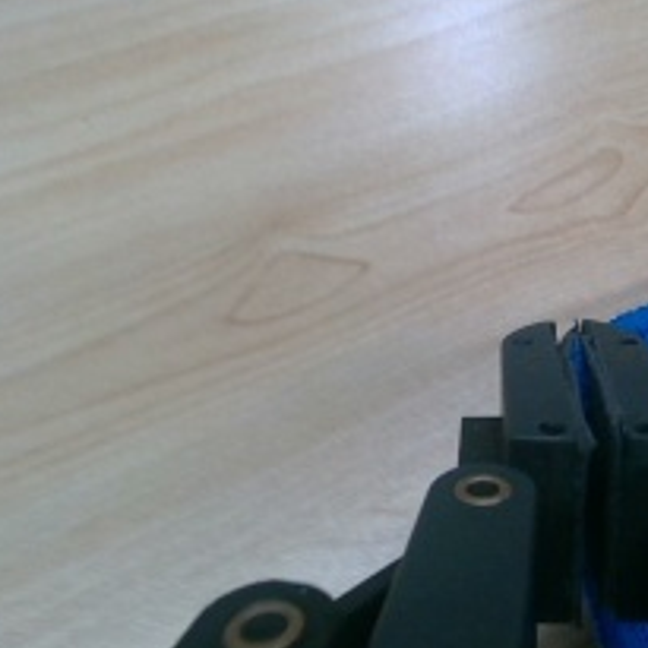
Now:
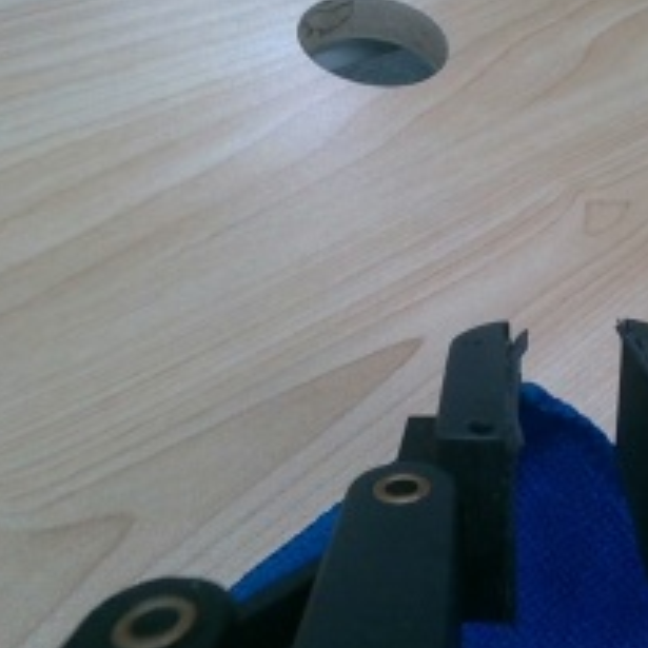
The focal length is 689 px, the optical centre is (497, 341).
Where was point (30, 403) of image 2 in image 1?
[609, 59]
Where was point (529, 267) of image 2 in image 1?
out of view
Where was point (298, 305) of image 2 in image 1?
out of view
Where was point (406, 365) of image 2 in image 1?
out of view
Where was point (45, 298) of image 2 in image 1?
[596, 3]
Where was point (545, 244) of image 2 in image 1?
out of view
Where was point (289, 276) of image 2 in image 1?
out of view
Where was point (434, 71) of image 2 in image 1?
out of view
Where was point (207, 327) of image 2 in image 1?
out of view
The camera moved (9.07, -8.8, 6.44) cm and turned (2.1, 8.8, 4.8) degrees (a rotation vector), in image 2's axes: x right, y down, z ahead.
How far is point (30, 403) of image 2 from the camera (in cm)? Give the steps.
Same point in image 1: (609, 59)
Lens distortion: small
Corrected for the turn = (609, 59) rotated by (-2.1, -8.8, -4.8) degrees = (479, 87)
Shift in x = 479 − 30 = 449 px
Pixels from centre = 479 − 497 = -18 px
Depth = (focal length × move right − pixels from centre × move ahead) / shift = (689 × 9.07 − (-18) × 6.44) / 449 = (6249.23 − (-115.92)) / 449 = 6365.15 / 449 = 14.2 cm
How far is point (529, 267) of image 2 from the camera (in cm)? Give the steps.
Same point in image 1: out of view, so can't triangulate
Depth ≈ 18.8 cm
